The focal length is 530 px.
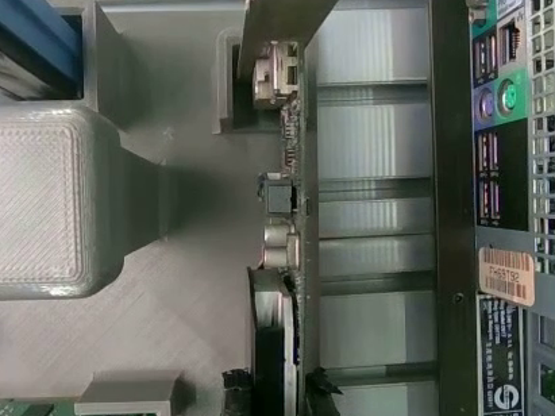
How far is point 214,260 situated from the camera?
0.712ft

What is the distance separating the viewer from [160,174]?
21.1cm

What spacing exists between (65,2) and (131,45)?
41 mm

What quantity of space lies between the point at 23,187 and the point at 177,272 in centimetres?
14.5

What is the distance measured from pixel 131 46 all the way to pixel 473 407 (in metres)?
0.200

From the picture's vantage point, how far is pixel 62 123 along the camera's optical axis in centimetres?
7.5

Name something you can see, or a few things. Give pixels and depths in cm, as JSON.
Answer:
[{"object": "grey tray block", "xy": [4, 203], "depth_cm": 7.3}, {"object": "gpu", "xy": [278, 300], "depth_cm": 14.1}]

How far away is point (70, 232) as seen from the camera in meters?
0.075

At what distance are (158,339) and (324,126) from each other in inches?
4.42

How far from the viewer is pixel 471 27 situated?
0.208m

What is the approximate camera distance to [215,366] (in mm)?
218

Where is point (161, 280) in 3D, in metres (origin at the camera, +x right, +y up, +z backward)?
(-0.048, -0.030, -0.215)

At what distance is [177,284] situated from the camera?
0.216 meters

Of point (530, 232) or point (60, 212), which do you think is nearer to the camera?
point (60, 212)

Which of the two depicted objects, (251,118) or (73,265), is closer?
(73,265)

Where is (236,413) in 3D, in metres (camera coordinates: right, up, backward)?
(-0.009, -0.047, -0.119)

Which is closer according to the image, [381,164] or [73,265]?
[73,265]

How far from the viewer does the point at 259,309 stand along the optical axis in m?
0.142
